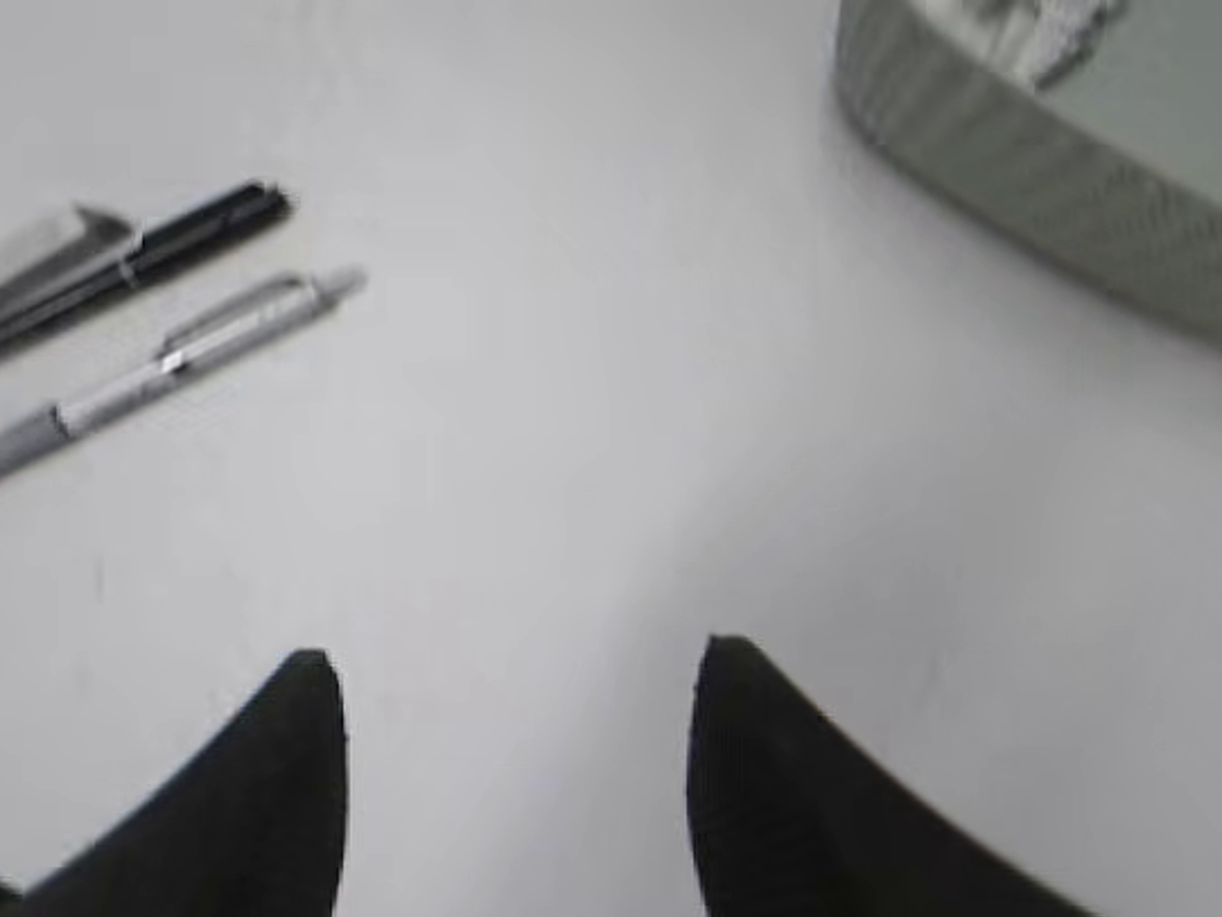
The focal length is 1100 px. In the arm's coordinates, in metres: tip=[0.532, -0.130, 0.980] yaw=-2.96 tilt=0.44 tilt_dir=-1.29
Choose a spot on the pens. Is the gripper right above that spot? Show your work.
Pens: at (125, 396)
Going straight down, the gripper lands at: (543, 596)
Error right in the picture ≈ -0.117 m
Error up in the picture ≈ 0.058 m
Picture right, in the arm's axes = (cos(yaw), sin(yaw)) = (cos(-2.96), sin(-2.96)) = (-0.984, -0.181)
Picture up, in the arm's axes = (-sin(yaw), cos(yaw)) = (0.181, -0.984)
Move = error right × picture right + error up × picture up = -0.117 × (-0.984, -0.181) + 0.058 × (0.181, -0.984) = (0.126, -0.036) m
New position = tip + move = (0.532, -0.130) + (0.126, -0.036) = (0.658, -0.166) m
Distance to move = √(0.126² + (-0.036)²) = 0.131 m
Lined up (within 0.02 m)? 0.131 ≥ 0.02, so no
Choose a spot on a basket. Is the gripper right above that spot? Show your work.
Basket: at (1026, 159)
Going straight down, the gripper lands at: (543, 596)
Error right in the picture ≈ 0.109 m
Error up in the picture ≈ 0.102 m
Picture right, in the arm's axes = (cos(yaw), sin(yaw)) = (cos(-2.96), sin(-2.96)) = (-0.984, -0.181)
Picture up, in the arm's axes = (-sin(yaw), cos(yaw)) = (0.181, -0.984)
Move = error right × picture right + error up × picture up = 0.109 × (-0.984, -0.181) + 0.102 × (0.181, -0.984) = (-0.089, -0.120) m
New position = tip + move = (0.532, -0.130) + (-0.089, -0.120) = (0.443, -0.250) m
Distance to move = √((-0.089)² + (-0.120)²) = 0.149 m
Lined up (within 0.02 m)? 0.149 ≥ 0.02, so no
